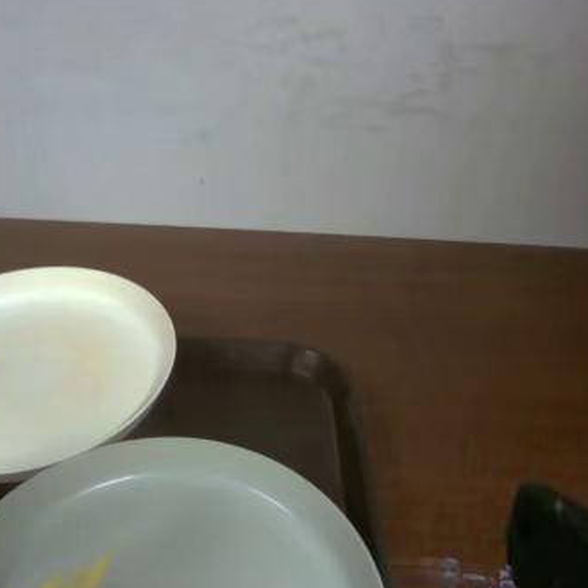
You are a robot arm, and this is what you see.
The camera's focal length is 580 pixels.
From the fingertips, the distance to the tray seen at [279, 374] comes to 31 cm.
To line up with the back plate seen at [22, 370], the gripper must shift left.
